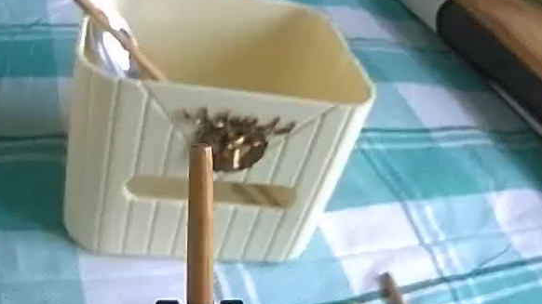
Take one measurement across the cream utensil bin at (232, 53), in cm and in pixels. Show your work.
Physical span ≈ 15.1 cm
Opposite edges: (70, 110), (354, 140)
Span in the image = √((354 − 70)² + (140 − 110)²) = 286 px
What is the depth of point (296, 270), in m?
0.36
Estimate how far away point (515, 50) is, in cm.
59.3
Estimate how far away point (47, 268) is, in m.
0.33
